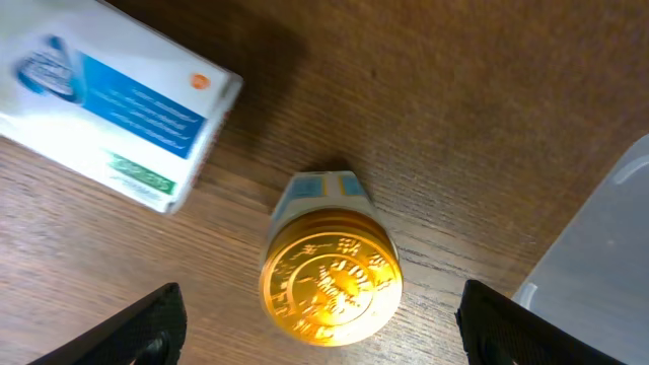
[request] please estimate depth for the gold-lidded jar located at (330,280)
I need it in cm. A rough figure will do.
[reply] I'd say 9 centimeters.
[request] teleop check: sideways distance from claw to the white Panadol box located at (116,101) (cm)? A rough figure will do.
[reply] 6 centimeters to the left, approximately.
[request] How far in front of the end effector tip, along its axis, is the white Panadol box located at (116,101) (cm)? A rough figure will do.
[reply] 2 centimeters or so.
[request] In the image from the wrist camera, what shift lines the gripper up on the gold-lidded jar located at (330,280) (cm)? A rough figure will do.
[reply] 0 centimeters to the right and 1 centimeter up, roughly.
